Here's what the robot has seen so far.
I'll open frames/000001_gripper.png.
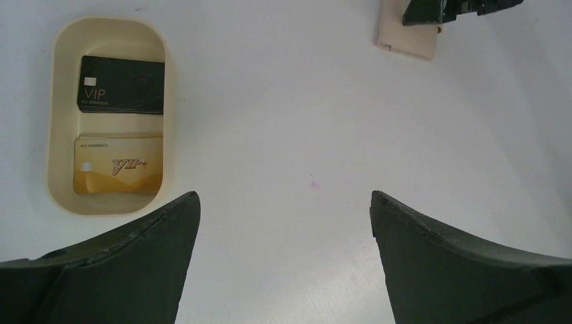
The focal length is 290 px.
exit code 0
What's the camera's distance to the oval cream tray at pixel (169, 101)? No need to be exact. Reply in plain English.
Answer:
Maybe 12 inches.
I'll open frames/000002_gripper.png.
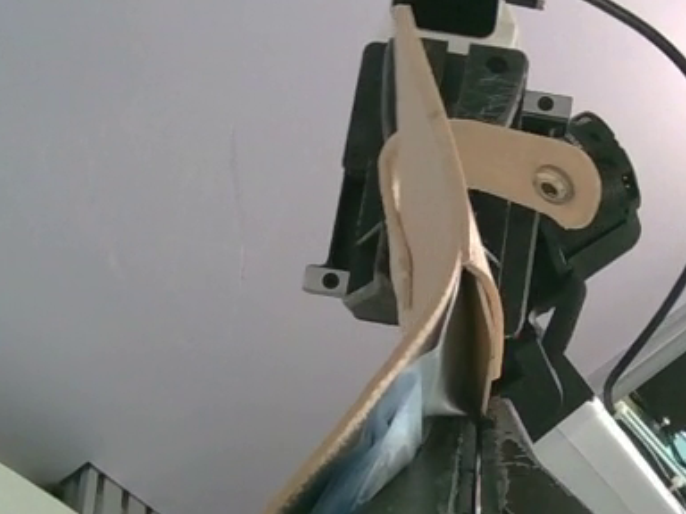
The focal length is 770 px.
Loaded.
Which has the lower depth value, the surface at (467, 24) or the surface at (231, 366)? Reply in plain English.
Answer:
The surface at (467, 24).
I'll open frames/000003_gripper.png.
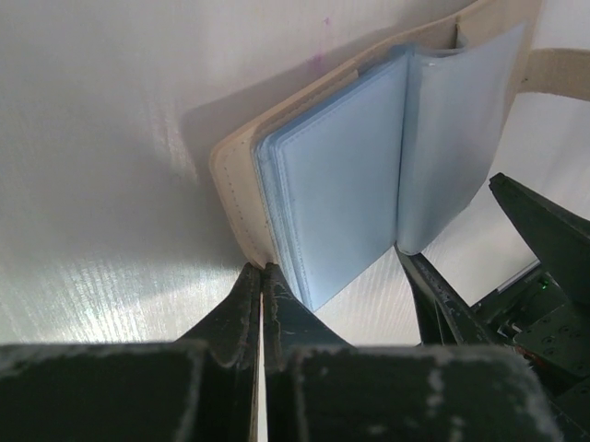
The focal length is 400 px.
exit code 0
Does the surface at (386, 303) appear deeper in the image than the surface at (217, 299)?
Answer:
Yes.
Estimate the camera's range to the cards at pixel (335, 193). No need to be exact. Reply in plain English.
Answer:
It's roughly 5 inches from the lens.
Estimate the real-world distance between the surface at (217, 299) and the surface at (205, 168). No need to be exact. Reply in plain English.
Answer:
Estimated: 2 inches.
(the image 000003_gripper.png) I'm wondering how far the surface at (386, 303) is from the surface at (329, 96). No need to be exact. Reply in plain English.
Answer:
Around 7 inches, point to point.
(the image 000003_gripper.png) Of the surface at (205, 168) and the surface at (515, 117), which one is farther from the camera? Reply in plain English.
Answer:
It would be the surface at (515, 117).
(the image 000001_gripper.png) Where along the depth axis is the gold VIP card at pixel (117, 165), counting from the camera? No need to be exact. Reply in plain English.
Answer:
12 inches, roughly.
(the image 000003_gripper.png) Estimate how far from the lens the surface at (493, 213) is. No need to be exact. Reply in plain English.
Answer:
Around 11 inches.
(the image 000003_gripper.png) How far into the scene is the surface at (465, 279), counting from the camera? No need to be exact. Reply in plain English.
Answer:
13 inches.
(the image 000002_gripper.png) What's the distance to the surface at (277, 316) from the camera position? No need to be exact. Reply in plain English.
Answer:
Approximately 29 inches.
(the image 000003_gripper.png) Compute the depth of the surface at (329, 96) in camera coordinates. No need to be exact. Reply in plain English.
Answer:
Its depth is about 5 inches.
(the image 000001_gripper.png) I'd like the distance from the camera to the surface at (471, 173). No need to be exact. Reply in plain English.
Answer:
Roughly 14 inches from the viewpoint.
